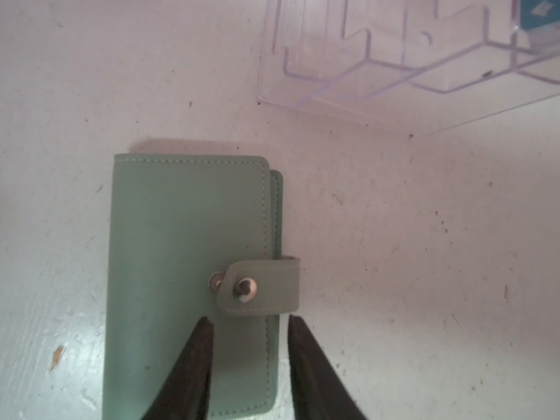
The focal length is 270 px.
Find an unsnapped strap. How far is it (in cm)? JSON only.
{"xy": [263, 285], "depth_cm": 11.6}
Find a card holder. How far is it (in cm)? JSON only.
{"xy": [190, 231], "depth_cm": 11.5}
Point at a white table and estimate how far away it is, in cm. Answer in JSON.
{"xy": [3, 107], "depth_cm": 12.3}
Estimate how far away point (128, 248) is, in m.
0.110
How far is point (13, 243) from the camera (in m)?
0.119
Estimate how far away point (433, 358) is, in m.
0.151
